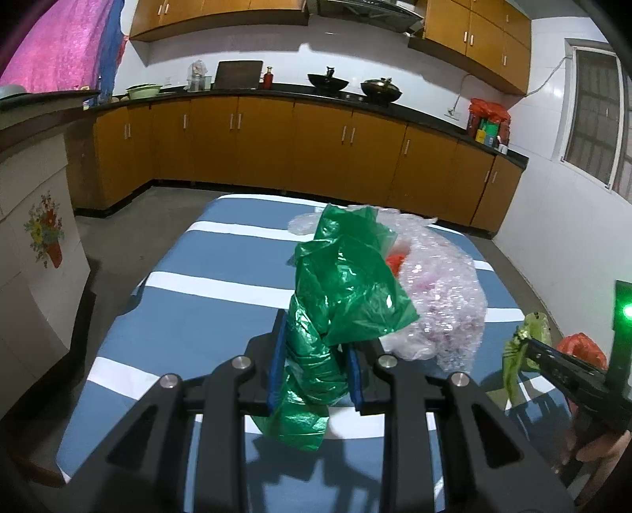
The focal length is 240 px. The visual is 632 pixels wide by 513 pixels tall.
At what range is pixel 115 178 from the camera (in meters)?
1.170

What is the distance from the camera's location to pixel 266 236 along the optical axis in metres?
0.356

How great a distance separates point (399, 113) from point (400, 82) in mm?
621

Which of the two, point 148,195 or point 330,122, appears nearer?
point 330,122

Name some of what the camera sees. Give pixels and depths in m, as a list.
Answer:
- crumpled dark green plastic bag (340, 292): 0.097 m
- blue-and-white striped bench (190, 328): 0.205 m

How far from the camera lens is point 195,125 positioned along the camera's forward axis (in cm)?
138.4

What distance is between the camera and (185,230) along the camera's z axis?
1243mm

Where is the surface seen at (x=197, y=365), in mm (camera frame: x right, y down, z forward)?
(-101, 90, 176)

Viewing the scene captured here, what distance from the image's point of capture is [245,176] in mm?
1625

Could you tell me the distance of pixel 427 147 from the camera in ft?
4.710

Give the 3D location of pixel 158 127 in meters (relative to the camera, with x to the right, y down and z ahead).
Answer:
(-1.196, -1.006, 1.357)

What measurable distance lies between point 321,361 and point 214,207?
0.396 m

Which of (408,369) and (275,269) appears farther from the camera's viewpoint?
(275,269)

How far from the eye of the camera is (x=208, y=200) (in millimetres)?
1568

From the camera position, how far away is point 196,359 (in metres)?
0.180

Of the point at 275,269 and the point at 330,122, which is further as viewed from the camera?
the point at 330,122

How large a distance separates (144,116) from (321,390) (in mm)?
2037

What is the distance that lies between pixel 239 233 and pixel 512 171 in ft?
7.075
